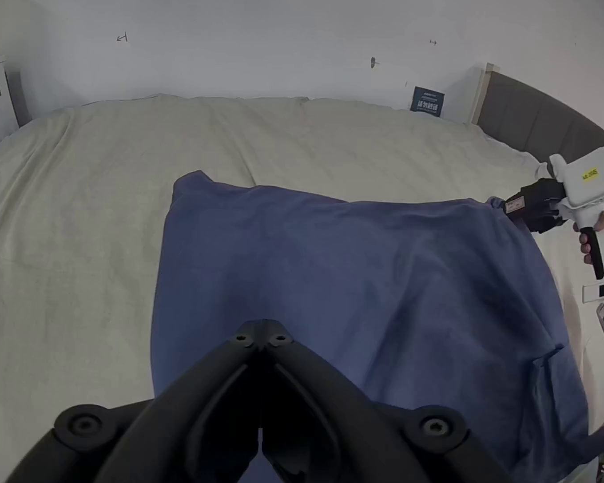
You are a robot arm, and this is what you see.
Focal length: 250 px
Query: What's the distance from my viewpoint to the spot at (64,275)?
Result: The depth is 19.2 cm.
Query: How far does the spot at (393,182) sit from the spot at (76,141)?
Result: Estimated: 70.9 cm.
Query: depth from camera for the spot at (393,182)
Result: I'd estimate 42.9 cm.
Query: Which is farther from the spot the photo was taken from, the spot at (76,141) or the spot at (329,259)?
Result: It would be the spot at (76,141).
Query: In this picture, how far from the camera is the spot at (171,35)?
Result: That's 60.4 cm.
